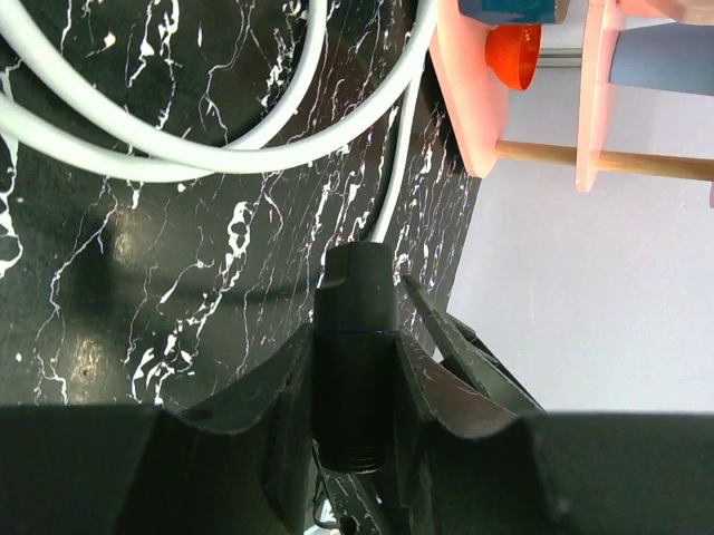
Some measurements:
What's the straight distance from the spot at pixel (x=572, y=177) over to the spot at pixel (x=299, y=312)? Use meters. 0.631 meters
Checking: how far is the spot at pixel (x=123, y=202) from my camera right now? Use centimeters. 25.6 centimeters
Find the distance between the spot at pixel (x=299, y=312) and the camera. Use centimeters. 43.4 centimeters
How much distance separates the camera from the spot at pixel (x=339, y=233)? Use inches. 18.2 inches
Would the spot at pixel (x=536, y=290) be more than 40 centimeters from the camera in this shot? Yes
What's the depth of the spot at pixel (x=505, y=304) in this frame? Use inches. 33.0 inches
